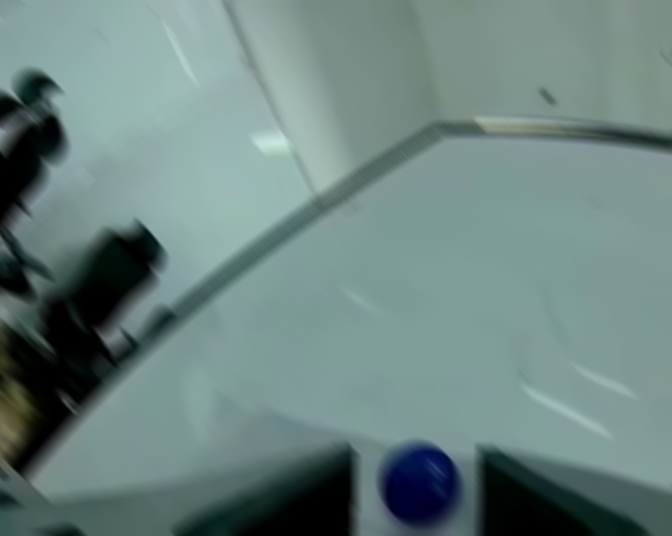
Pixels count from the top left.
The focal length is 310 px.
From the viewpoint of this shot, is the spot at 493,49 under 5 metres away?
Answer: yes
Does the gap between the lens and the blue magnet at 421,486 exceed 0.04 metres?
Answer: yes
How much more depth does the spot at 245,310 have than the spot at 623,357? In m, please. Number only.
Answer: 0.16
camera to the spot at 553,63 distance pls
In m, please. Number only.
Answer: 1.72
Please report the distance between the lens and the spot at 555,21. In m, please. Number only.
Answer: 1.53
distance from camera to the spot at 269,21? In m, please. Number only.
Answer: 2.13
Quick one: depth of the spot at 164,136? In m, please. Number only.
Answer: 2.10
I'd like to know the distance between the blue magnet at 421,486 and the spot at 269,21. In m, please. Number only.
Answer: 2.86
